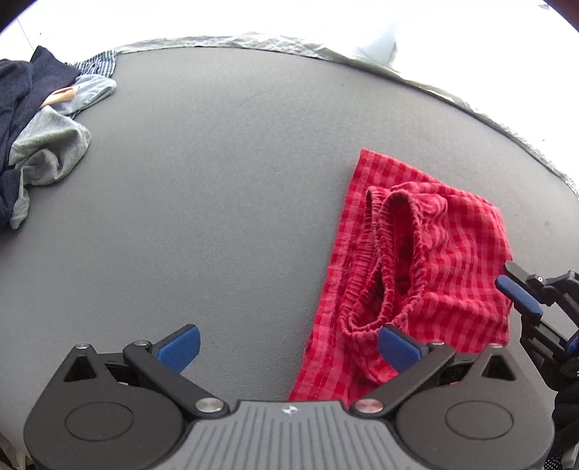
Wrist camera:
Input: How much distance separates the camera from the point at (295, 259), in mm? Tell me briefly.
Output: The point at (295, 259) sits about 259 mm away.
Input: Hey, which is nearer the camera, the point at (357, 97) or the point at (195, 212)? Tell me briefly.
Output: The nearer one is the point at (195, 212).
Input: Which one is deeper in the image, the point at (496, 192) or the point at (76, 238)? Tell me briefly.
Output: I think the point at (496, 192).
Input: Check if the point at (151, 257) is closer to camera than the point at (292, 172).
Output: Yes.
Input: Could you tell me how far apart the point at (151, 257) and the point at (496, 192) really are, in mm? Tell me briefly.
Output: They're about 479 mm apart.
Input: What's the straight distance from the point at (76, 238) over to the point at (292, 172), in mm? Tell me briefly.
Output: Around 274 mm, point to point.
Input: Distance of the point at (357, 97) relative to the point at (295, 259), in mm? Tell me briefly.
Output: Roughly 297 mm.
